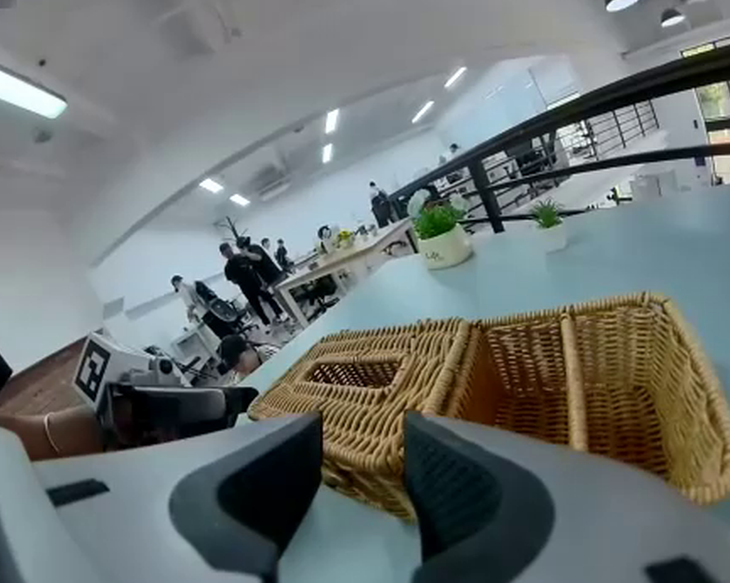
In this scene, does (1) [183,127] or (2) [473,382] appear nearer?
(2) [473,382]

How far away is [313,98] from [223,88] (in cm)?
96.5

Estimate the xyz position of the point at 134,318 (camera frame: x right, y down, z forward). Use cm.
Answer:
(-331.0, 40.4, 291.2)

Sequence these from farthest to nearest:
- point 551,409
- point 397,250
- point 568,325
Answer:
point 397,250 → point 551,409 → point 568,325

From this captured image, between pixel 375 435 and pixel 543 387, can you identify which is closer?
pixel 375 435

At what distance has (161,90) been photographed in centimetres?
185.4

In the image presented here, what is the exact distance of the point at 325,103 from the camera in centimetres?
225.1

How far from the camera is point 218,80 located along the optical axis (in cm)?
197.2

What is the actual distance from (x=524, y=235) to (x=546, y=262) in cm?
16.8

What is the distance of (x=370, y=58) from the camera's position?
220.0cm

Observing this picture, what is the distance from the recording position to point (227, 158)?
2.204 metres

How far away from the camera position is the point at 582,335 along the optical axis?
136 millimetres

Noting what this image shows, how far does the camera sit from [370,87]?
228.5 cm

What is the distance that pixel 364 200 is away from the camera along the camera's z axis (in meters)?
5.436

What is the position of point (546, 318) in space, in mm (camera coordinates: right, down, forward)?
(124, 19, 152)

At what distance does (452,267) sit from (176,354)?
438.2 centimetres

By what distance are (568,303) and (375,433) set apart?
279 mm

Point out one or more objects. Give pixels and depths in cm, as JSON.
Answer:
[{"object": "box", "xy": [538, 367], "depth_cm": 16.8}]
